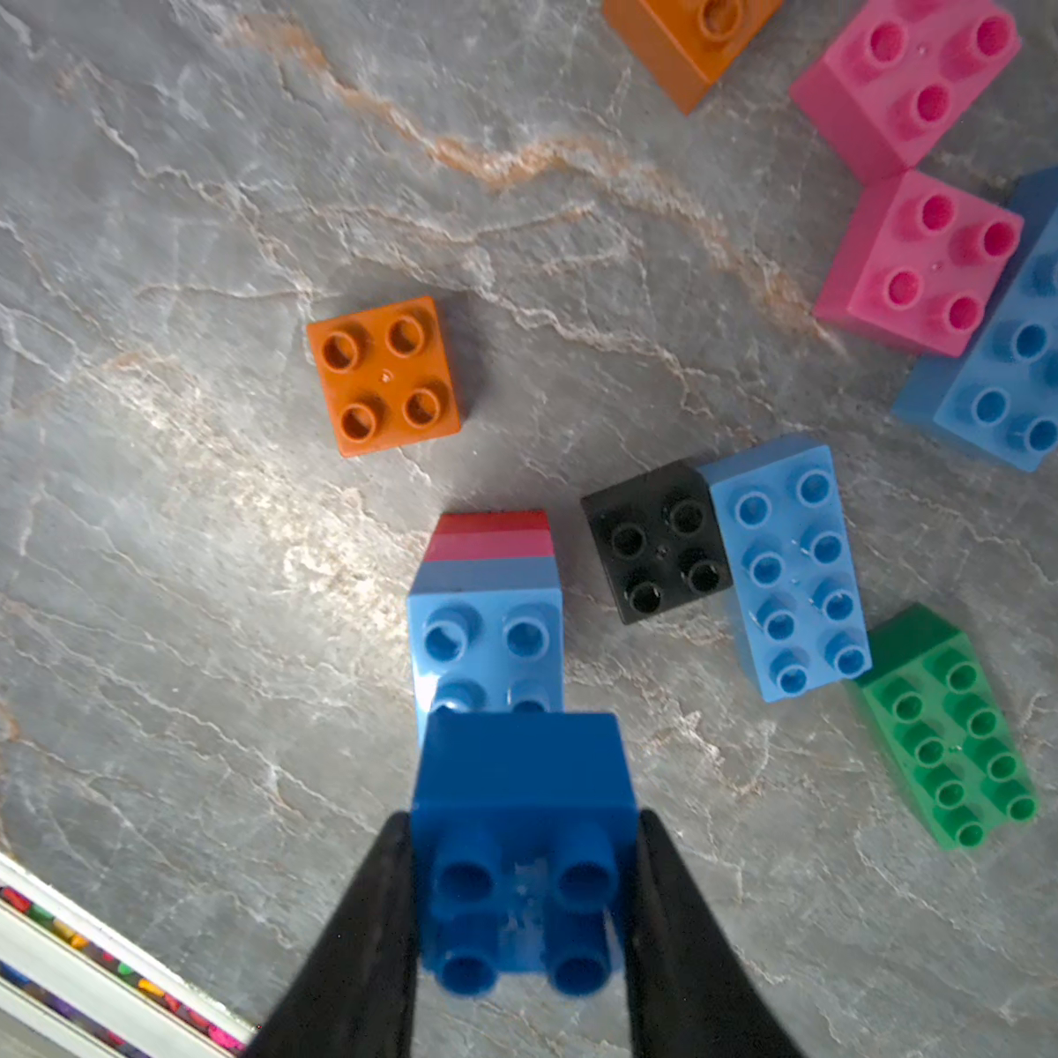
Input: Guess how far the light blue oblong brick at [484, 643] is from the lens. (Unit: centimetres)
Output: about 12 centimetres
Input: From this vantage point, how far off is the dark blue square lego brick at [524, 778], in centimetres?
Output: about 9 centimetres
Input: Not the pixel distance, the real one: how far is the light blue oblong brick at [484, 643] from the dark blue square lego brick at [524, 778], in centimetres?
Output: about 4 centimetres
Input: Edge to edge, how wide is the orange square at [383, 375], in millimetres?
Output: about 32 millimetres
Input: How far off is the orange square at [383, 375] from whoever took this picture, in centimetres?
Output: about 14 centimetres
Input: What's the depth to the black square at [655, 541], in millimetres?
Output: about 157 millimetres
